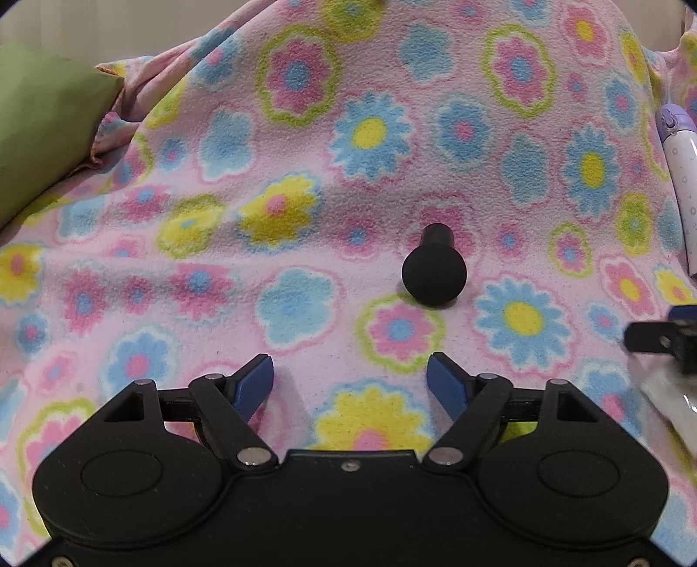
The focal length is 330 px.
In three-dimensional space, how far apart are the spot at pixel (x=262, y=81) and the spot at pixel (x=584, y=101) in inches? Roughly is fine. Digits only.
=> 10
Which is nearer to the camera, would you say: the spot at pixel (x=504, y=221) or the spot at pixel (x=164, y=314)?
=> spot at pixel (x=164, y=314)
The spot at pixel (x=352, y=166) is less than 5in from camera, true? (yes/no)
=> No.
Between the spot at pixel (x=262, y=49) and the spot at pixel (x=366, y=119), what's the distance in inches? Roughly is fine. Digits only.
=> 4
Compute the depth of the spot at pixel (x=262, y=81) in camera coordinates. Use inches. Roughly is fine. Digits only.
=> 8
In this picture, how far from the camera is the spot at pixel (x=262, y=49) in inches? Roughly is fine. Digits only.
=> 8
Could you estimate how far the spot at pixel (x=584, y=101) is from the camera in inches? Roughly is fine. Digits only.
=> 7
